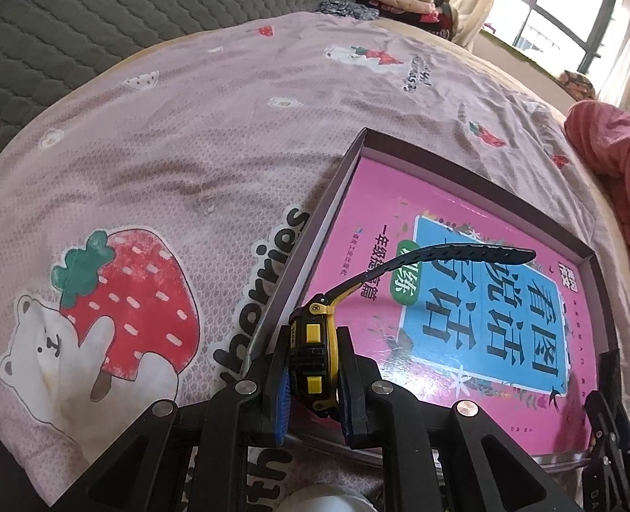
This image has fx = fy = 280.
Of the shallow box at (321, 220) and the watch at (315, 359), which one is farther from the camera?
The shallow box.
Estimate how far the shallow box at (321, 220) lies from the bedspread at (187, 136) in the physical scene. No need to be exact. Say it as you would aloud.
Fifteen centimetres.
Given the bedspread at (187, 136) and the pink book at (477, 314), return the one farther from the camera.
The bedspread.
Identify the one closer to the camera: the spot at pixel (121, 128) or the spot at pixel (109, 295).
The spot at pixel (109, 295).
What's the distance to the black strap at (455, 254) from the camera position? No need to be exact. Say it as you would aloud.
Thirteen centimetres.
